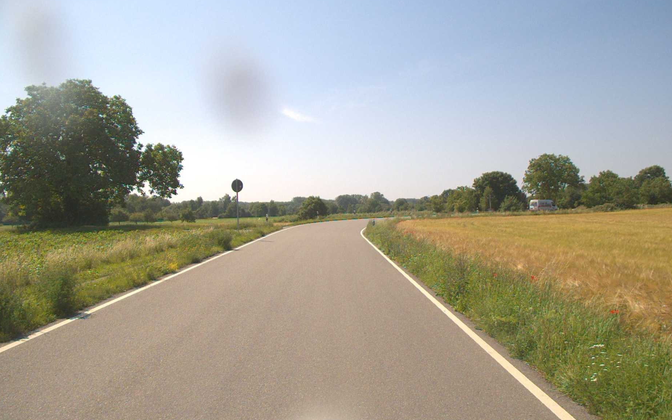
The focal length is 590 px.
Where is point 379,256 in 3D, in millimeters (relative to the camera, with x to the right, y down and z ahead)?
(1490, 1509, 20171)

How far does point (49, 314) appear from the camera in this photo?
8.11 metres

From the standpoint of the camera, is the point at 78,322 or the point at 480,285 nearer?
the point at 78,322

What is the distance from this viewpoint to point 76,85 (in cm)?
5996

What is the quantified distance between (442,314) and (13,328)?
574 cm

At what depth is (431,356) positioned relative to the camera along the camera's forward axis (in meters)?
6.24

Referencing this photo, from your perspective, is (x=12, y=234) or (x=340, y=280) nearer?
(x=340, y=280)

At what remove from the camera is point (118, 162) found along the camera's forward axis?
191 feet

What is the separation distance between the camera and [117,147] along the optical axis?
193 ft

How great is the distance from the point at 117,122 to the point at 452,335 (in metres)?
64.4

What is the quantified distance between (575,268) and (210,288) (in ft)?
23.7

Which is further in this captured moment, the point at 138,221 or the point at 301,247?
the point at 138,221

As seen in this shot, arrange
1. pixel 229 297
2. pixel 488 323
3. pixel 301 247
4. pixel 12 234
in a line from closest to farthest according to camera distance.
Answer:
pixel 488 323 < pixel 229 297 < pixel 301 247 < pixel 12 234

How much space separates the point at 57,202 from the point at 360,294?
58.2 meters

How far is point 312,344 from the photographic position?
6.79m

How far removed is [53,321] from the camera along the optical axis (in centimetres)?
803

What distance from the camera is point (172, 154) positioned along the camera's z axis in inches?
2493

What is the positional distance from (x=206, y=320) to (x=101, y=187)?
56097mm

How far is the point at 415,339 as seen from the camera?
7.07m

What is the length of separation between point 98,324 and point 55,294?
3.16 ft

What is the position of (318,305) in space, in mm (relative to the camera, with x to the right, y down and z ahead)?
(-275, 1473, 9548)

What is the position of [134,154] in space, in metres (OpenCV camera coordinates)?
(-20.42, -5.40, 59.64)

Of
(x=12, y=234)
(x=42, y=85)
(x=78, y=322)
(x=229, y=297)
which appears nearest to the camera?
(x=78, y=322)
